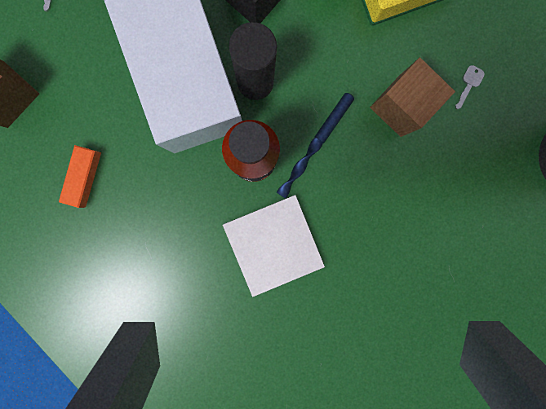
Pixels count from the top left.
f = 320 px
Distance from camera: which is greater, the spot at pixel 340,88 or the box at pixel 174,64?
the spot at pixel 340,88
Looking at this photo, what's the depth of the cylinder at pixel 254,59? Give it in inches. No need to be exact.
10 inches
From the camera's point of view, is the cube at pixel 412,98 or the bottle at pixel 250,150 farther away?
the cube
